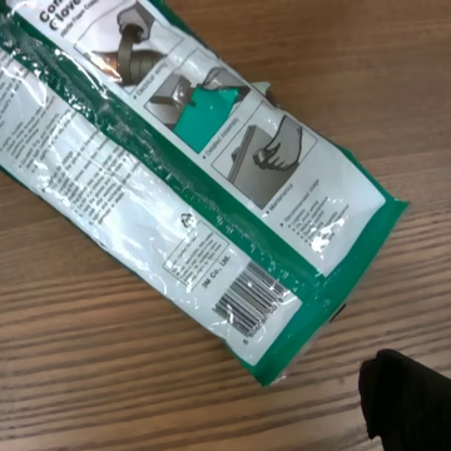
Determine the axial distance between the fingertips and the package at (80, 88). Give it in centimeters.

15.3

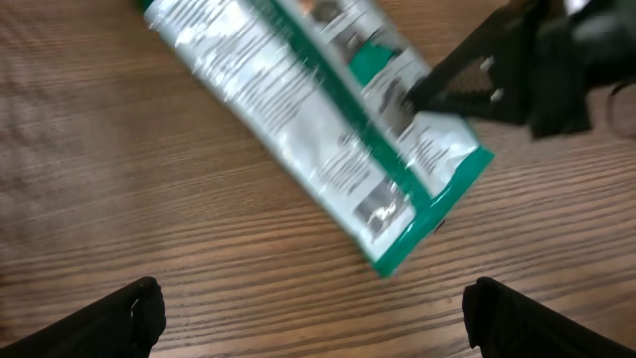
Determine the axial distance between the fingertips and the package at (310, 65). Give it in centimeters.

17.9

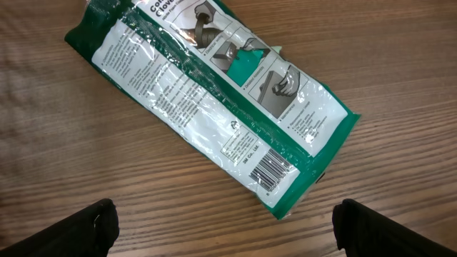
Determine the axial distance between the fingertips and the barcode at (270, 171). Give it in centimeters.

11.9

